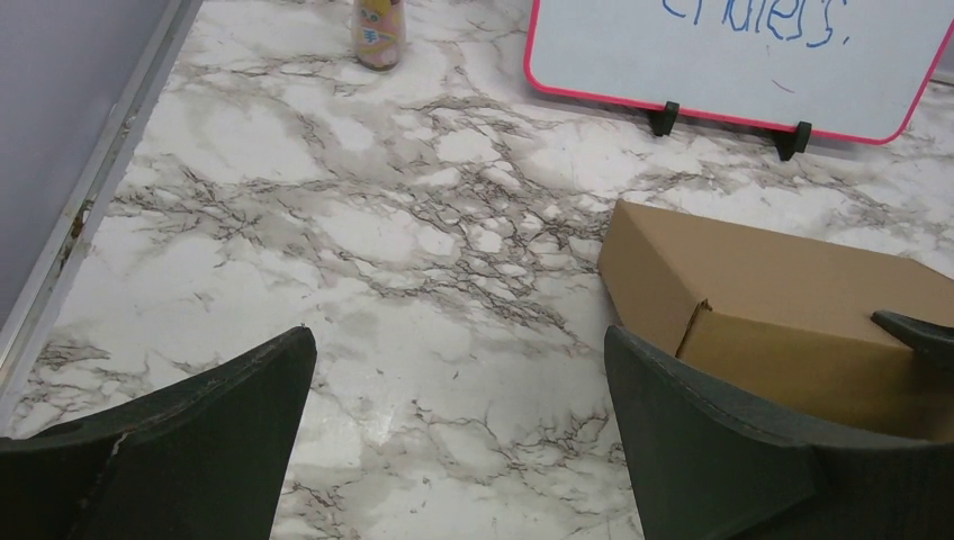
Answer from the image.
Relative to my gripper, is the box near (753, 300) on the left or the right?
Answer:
right
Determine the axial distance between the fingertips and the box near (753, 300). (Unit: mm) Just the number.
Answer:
76
